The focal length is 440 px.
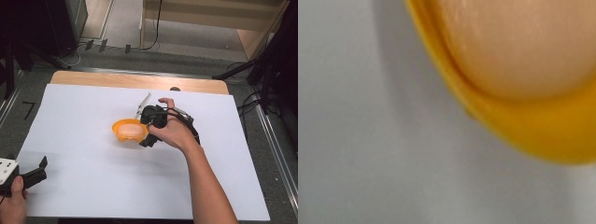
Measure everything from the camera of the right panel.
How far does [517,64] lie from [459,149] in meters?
0.058

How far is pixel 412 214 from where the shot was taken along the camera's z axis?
167 millimetres

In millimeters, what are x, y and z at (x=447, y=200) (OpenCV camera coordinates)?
(0, 33, 166)

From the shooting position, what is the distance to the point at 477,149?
0.166 metres

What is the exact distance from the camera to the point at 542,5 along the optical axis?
11.2 centimetres

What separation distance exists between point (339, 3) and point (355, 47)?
0.061 feet

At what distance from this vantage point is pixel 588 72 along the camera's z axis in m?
0.120

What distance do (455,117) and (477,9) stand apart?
6.0 centimetres

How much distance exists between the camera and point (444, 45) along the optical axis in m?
0.120

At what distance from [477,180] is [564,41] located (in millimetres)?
71

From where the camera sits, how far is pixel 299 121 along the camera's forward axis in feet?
0.547

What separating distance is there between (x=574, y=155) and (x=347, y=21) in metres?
0.099

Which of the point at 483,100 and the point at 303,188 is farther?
the point at 303,188

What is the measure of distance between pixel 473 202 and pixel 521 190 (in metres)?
0.018

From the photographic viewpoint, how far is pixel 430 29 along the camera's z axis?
11.6 cm

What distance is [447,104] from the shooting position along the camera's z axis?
16.6 centimetres

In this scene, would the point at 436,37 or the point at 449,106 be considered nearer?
the point at 436,37

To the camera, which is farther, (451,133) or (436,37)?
(451,133)

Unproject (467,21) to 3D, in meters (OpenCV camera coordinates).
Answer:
(0.005, -0.024, 0.115)

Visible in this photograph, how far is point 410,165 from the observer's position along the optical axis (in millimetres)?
166

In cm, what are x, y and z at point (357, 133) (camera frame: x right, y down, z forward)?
(-3.4, 0.8, 16.6)
